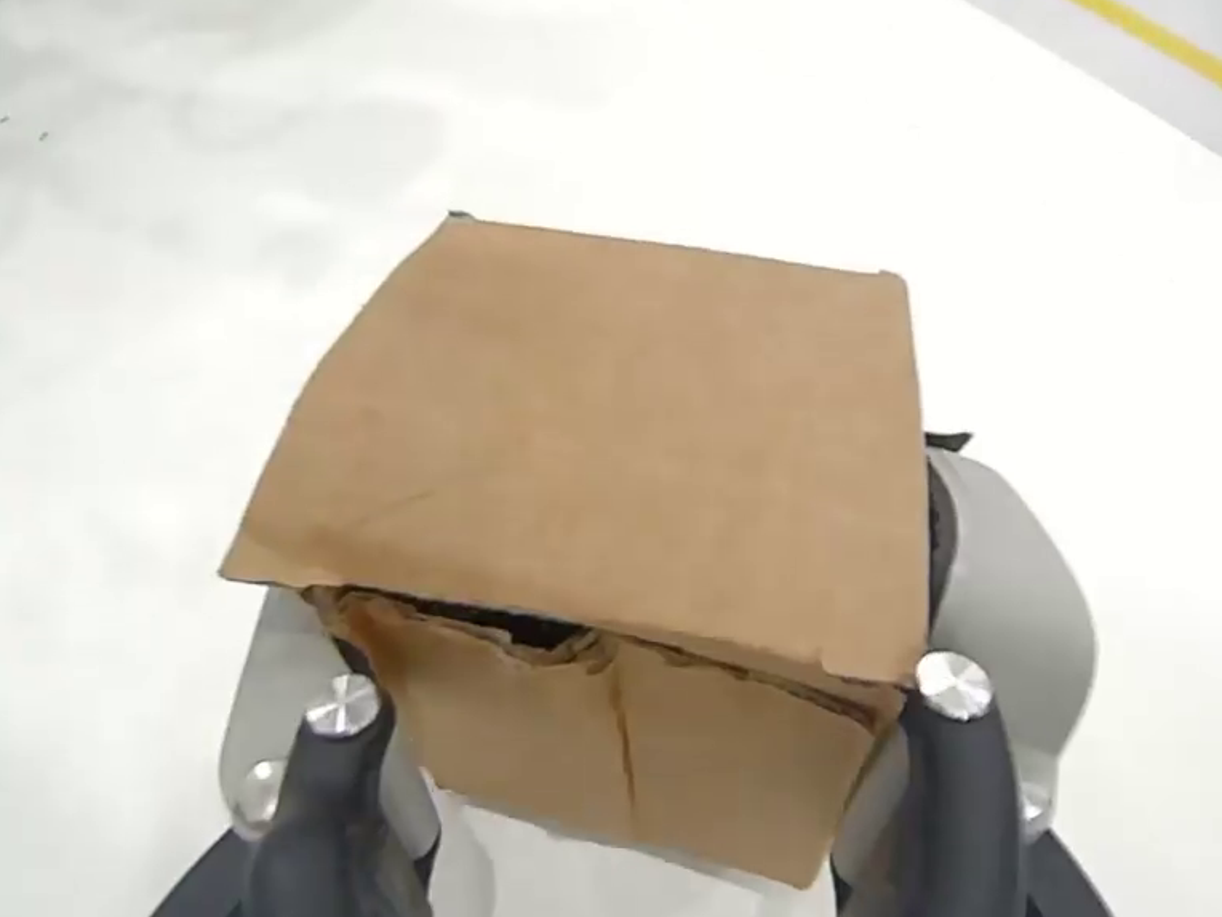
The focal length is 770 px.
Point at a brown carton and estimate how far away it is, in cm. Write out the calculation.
Position in the image: (669, 456)
Edges: (277, 446), (925, 599)
Size in the image = √((925 - 277)² + (599 - 446)²) = 666 px
Real size ≈ 7.8 cm
Distance from the camera = focal length × real size / size in the image = 770 × 7.8 / 666 = 9.0 cm
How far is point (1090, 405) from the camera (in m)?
0.22
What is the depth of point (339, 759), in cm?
8.2
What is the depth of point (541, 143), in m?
0.27
